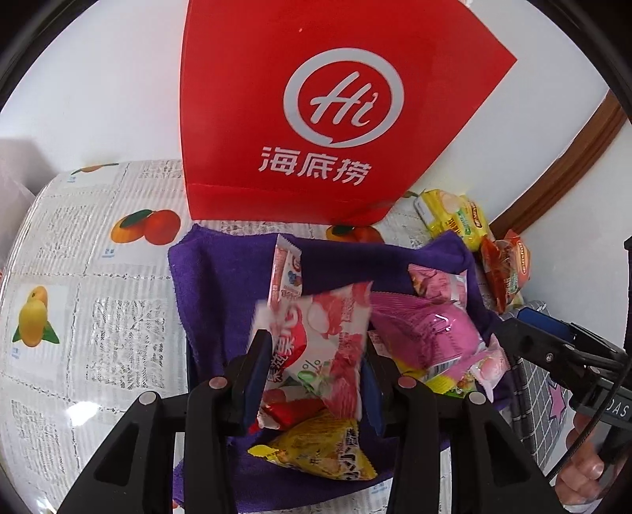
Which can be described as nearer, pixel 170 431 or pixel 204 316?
pixel 170 431

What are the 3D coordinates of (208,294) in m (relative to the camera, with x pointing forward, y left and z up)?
(0.174, 0.079, -0.015)

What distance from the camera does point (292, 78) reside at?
4.44 inches

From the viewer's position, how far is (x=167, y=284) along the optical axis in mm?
188

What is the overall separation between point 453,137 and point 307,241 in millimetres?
168

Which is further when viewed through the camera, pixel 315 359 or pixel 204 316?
pixel 204 316

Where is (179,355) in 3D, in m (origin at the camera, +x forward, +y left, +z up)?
(0.163, 0.104, -0.063)

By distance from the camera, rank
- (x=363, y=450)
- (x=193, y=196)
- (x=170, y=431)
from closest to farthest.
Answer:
(x=170, y=431)
(x=363, y=450)
(x=193, y=196)

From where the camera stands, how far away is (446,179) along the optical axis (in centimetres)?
37.5

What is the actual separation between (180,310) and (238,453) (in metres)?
0.11

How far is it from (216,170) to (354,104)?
0.12 metres

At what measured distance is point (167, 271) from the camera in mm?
194

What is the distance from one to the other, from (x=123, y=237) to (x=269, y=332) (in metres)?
0.20

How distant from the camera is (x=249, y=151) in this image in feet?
0.54

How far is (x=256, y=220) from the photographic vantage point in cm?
24.9

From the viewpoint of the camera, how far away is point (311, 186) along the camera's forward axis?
212 millimetres

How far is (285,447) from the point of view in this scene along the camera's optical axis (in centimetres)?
11.6

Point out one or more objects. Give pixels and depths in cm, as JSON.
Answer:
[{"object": "lychee packet", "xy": [320, 348], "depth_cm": 10.8}]
